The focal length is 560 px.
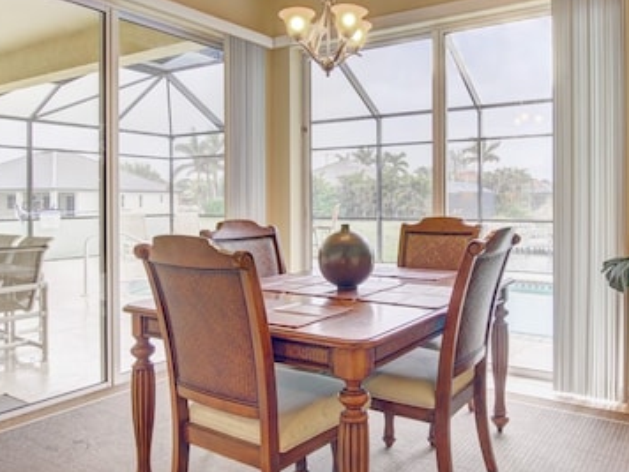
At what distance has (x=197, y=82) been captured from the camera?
4.21 metres

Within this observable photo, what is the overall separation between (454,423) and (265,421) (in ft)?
5.28

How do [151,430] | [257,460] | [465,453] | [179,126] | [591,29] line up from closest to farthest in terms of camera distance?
[257,460] → [151,430] → [465,453] → [591,29] → [179,126]

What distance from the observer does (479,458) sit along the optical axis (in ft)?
8.43

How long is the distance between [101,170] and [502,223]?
2.66m

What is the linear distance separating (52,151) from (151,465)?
195 cm

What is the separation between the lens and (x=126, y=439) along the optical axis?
288 centimetres

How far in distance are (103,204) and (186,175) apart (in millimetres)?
733

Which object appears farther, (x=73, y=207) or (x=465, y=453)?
(x=73, y=207)

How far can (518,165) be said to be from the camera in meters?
3.69

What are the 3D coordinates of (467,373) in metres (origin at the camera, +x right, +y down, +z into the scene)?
(0.61, 0.54, 2.23)

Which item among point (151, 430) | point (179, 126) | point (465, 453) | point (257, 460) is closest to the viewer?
point (257, 460)

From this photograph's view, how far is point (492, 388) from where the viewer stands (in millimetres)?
3450

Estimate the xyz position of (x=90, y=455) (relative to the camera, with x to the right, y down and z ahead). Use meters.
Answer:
(-1.02, 1.00, 2.70)

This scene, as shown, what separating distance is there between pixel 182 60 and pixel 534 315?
10.7 feet

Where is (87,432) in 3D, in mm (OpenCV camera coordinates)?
(-1141, 982, 2960)

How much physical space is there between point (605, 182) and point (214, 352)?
2484 millimetres

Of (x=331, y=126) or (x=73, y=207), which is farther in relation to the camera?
(x=331, y=126)

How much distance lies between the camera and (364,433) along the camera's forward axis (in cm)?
171

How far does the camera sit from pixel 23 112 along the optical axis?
3235 mm

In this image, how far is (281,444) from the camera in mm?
1771

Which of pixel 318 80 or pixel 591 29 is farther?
pixel 318 80

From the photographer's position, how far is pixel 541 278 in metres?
3.78
